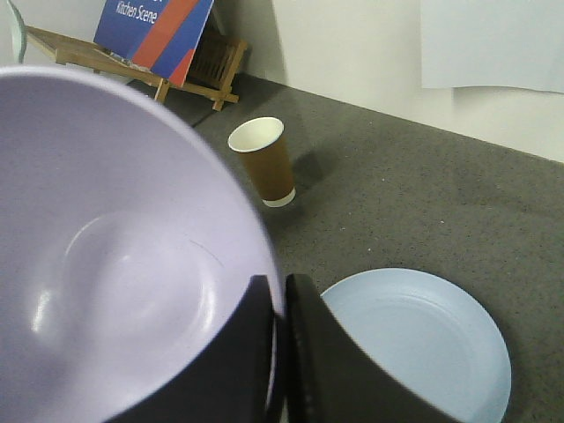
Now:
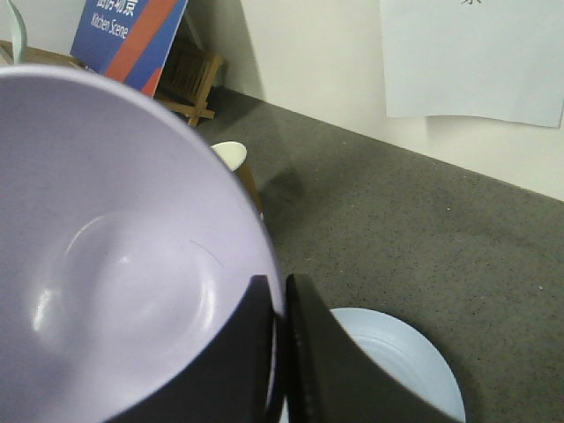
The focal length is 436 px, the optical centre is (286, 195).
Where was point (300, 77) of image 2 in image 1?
[326, 59]
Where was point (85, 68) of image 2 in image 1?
[111, 54]
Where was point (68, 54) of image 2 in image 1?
[91, 41]
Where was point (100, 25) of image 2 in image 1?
[126, 12]
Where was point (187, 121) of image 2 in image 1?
[210, 106]
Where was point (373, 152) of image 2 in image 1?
[399, 130]
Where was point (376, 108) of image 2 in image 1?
[403, 87]
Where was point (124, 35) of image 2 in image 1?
[153, 20]
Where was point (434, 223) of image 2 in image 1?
[465, 193]
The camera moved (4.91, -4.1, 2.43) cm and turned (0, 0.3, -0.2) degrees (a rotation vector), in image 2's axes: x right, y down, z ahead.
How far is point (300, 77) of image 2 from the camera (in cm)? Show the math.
Same point in image 1: (326, 59)
Lens distortion: small
With the camera's turn undone = (326, 59) rotated by (0, -0.3, 0.2) degrees = (324, 59)
Disparity in x = 324 - 300 = 24 px
Pixels from centre = 324 - 286 = 38 px
Depth = (focal length × move right - pixels from centre × move ahead) / disparity = (436 × 4.91 - 38 × 2.43) / 24 = (2140.76 - 92.34) / 24 = 2048.42 / 24 = 85.4 cm
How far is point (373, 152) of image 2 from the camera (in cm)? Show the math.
Same point in image 1: (399, 130)
Lens distortion: small
With the camera's turn undone = (399, 130) rotated by (0, -0.3, 0.2) degrees = (397, 130)
Disparity in x = 397 - 373 = 24 px
Pixels from centre = 397 - 286 = 111 px
Depth = (focal length × move right - pixels from centre × move ahead) / disparity = (436 × 4.91 - 111 × 2.43) / 24 = (2140.76 - 269.73) / 24 = 1871.03 / 24 = 78.0 cm
